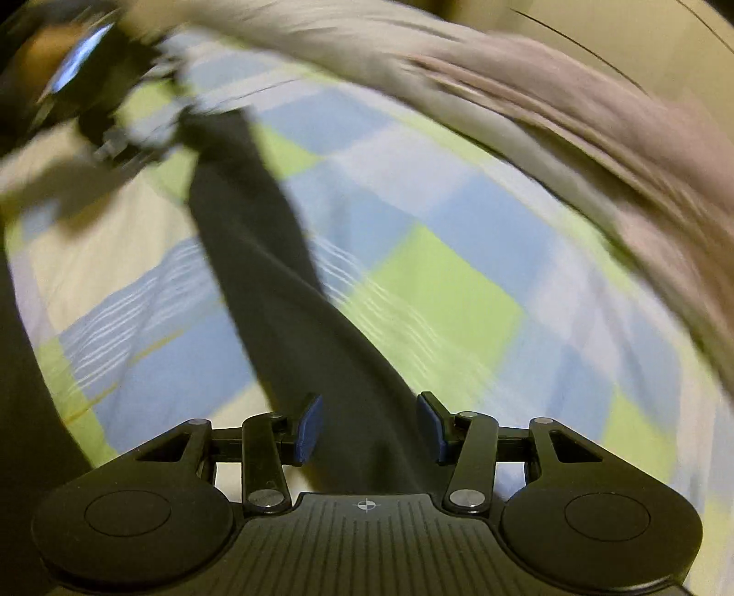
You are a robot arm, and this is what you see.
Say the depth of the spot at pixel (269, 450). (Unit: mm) 75 millimetres
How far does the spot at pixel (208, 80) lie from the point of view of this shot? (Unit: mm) 417 millimetres
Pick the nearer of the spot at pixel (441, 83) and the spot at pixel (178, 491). the spot at pixel (178, 491)
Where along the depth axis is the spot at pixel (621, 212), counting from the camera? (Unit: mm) 397 millimetres
